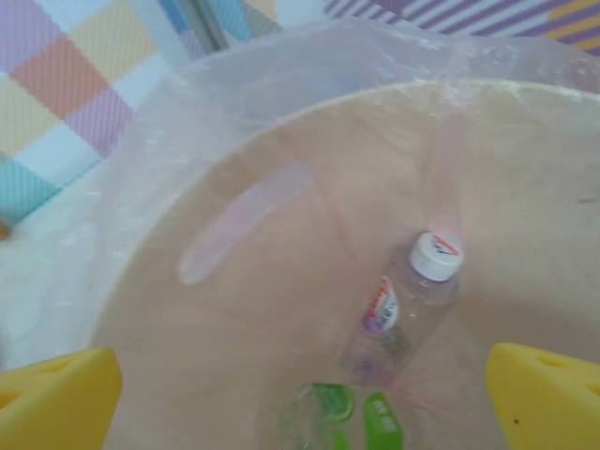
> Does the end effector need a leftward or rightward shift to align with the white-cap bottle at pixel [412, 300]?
right
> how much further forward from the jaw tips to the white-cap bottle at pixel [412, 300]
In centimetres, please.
14.6
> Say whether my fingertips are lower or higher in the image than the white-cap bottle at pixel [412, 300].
lower
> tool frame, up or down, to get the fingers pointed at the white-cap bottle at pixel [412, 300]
down
